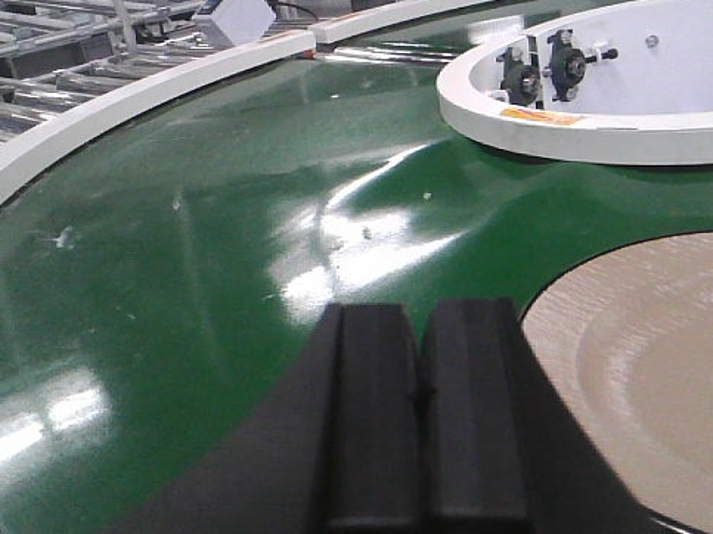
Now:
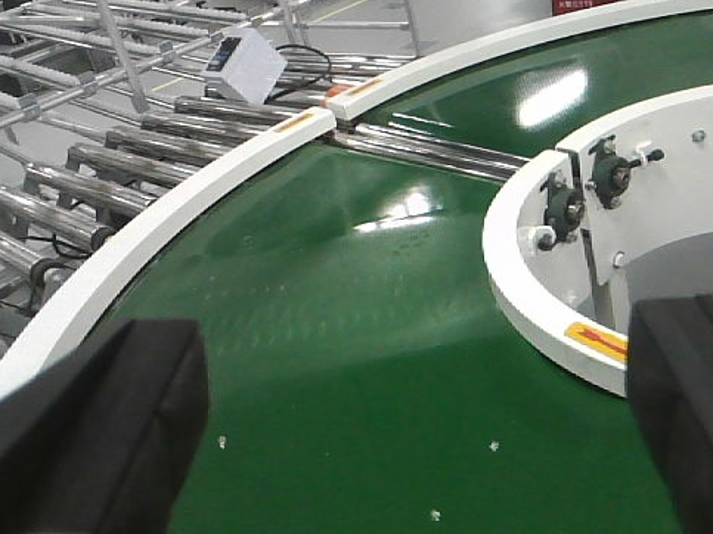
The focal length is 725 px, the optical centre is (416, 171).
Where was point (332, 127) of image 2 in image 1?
[312, 47]
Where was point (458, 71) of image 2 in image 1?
[437, 14]
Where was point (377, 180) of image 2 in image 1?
[348, 72]
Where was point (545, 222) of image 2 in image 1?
[501, 88]
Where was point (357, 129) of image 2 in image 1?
[336, 50]
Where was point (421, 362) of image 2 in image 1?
[369, 159]
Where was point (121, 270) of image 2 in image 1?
[96, 121]
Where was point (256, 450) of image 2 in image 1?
[206, 211]
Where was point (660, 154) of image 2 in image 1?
[615, 53]
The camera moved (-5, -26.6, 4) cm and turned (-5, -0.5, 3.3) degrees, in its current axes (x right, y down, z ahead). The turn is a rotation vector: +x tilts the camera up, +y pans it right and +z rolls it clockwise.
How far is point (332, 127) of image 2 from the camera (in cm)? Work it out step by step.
In image 1: (312, 47)
Lens distortion: small
Without the rotation = (312, 47) rotated by (5, 0.5, -3.3) degrees = (308, -13)
Shift in y = -13 − 127 = -140 px
Pixels from centre = -13 − 171 = -184 px
Depth = (focal length × move down − pixels from centre × move ahead) ÷ shift = (725 × (-26.6) − (-184) × 4) ÷ (-140) = (-19285 − (-736)) ÷ (-140) = -18549 ÷ (-140) = 132.5 cm
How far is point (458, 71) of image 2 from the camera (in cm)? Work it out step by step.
In image 1: (437, 14)
Lens distortion: small
Without the rotation = (437, 14) rotated by (5, 0.5, -3.3) degrees = (433, -55)
Shift in y = -55 − 71 = -126 px
Pixels from centre = -55 − 171 = -226 px
Depth = (focal length × move down − pixels from centre × move ahead) ÷ shift = (725 × (-26.6) − (-226) × 4) ÷ (-126) = (-19285 − (-904)) ÷ (-126) = -18381 ÷ (-126) = 145.9 cm
